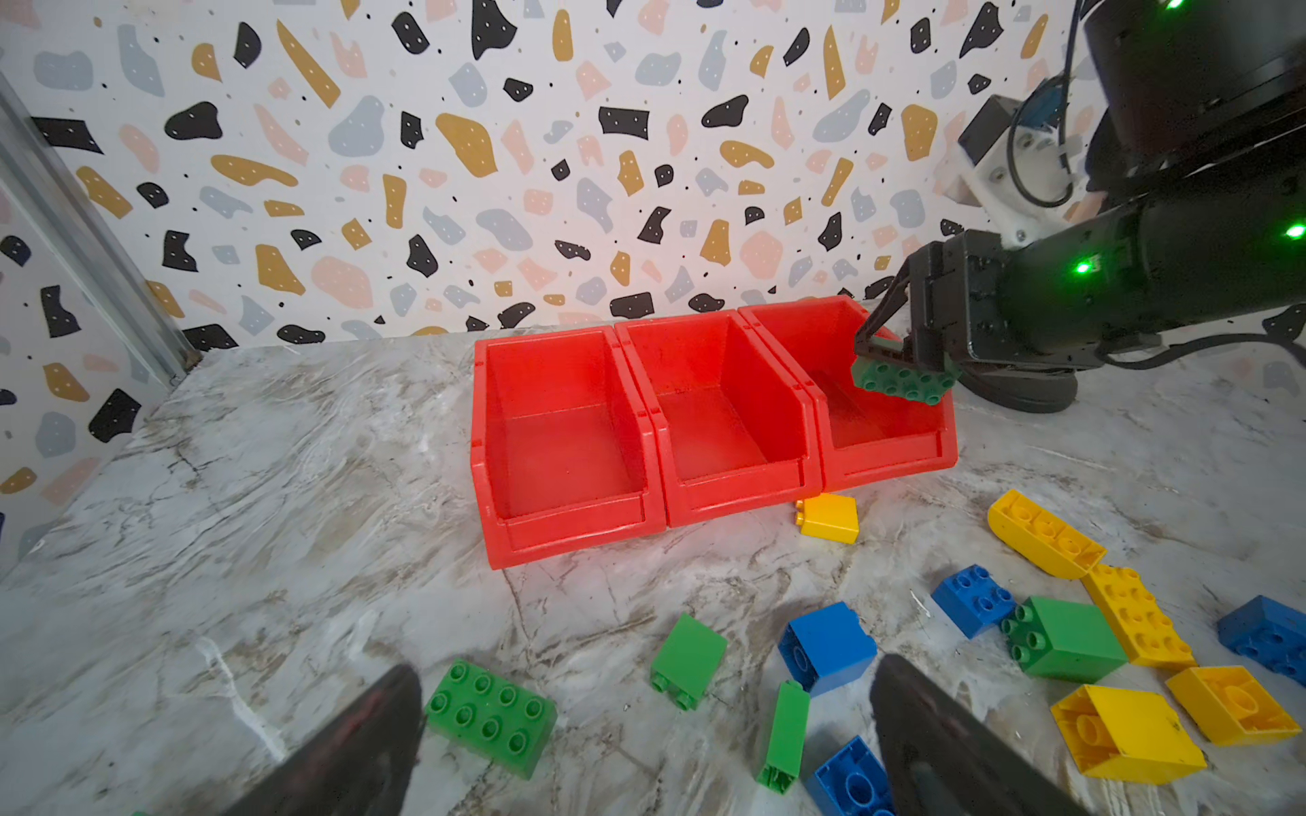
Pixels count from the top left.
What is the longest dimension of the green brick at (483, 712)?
~6.6 cm

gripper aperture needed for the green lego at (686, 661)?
~3.2 cm

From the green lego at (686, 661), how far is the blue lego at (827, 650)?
~8.0 cm

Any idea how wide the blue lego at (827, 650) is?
~4.9 cm

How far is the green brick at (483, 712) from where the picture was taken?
~24.4 cm

